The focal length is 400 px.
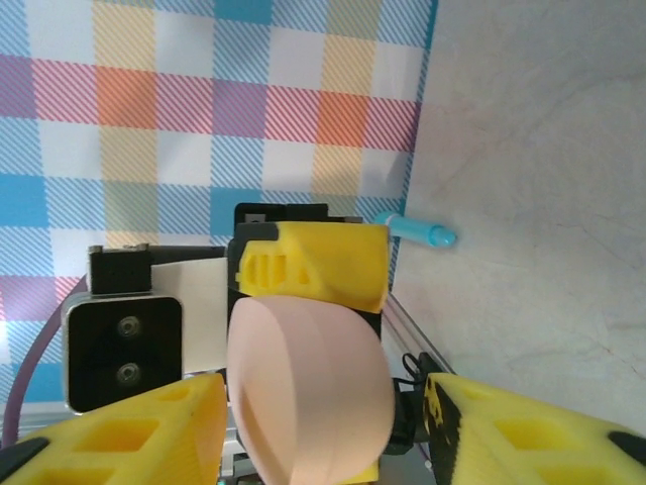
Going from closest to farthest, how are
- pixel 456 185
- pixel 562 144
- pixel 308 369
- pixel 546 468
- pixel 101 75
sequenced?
pixel 546 468 → pixel 308 369 → pixel 562 144 → pixel 456 185 → pixel 101 75

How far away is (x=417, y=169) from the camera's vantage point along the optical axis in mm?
653

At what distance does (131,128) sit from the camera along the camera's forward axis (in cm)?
63.1

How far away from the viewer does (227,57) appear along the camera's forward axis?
2.051 feet

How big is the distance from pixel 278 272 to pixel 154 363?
7.3 cm

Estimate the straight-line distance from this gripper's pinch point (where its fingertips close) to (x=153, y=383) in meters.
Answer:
0.09

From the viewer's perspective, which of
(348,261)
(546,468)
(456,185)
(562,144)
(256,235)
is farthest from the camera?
(456,185)

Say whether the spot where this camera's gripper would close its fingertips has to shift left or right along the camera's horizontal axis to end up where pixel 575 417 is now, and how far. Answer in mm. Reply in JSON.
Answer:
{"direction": "right", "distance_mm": 43}

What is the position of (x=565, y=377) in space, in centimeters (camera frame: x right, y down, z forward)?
(21.7, 11.7, 34.4)

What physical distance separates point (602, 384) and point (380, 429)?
1.056ft

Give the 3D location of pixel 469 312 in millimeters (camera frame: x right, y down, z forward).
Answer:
(189, 85, 492)

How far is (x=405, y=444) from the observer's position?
45.2 centimetres

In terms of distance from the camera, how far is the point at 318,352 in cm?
7.9

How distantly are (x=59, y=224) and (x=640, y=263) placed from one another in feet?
2.50

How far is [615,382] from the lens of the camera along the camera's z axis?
298 mm

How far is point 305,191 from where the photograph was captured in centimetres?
71.2

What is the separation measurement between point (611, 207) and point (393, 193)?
0.45 metres

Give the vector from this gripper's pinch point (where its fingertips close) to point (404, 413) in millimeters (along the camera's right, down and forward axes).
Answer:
(100, 165, 372)

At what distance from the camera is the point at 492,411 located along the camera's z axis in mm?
70

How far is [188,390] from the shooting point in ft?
0.27

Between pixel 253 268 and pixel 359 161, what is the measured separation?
0.60 meters

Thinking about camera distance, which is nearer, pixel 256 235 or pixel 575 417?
pixel 575 417

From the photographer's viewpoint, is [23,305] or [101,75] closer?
[101,75]

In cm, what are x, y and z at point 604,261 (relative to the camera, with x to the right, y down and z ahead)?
(22.7, 1.4, 31.2)

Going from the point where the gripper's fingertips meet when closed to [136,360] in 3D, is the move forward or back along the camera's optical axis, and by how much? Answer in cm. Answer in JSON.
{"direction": "forward", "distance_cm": 5.8}

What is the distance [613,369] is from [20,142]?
0.80 meters

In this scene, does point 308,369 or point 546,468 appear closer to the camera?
point 546,468
